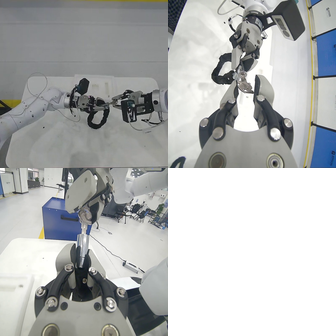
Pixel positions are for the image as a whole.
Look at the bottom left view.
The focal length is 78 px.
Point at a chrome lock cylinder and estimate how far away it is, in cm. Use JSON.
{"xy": [82, 245], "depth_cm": 12.3}
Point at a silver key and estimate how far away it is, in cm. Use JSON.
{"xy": [84, 219], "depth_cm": 13.2}
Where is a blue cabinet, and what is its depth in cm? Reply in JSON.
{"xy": [55, 219], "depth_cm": 60.9}
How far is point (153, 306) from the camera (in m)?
0.303
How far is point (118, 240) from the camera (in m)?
2.363
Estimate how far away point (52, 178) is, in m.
5.535
